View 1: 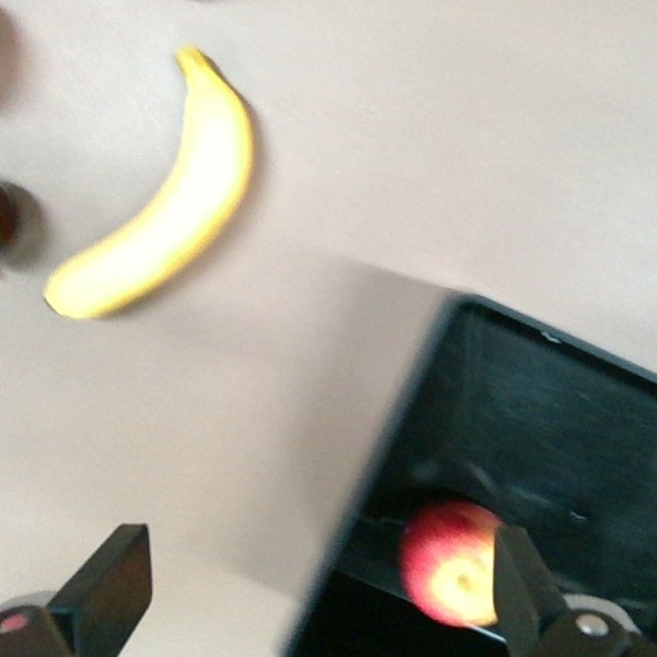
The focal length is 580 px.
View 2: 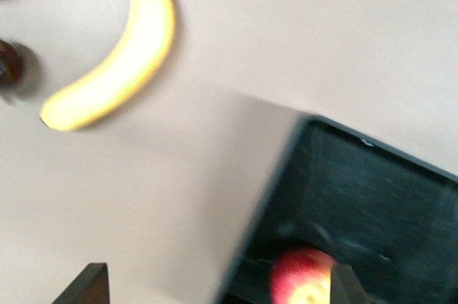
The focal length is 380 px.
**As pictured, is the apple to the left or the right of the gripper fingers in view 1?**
Right

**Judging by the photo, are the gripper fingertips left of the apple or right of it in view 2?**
Left

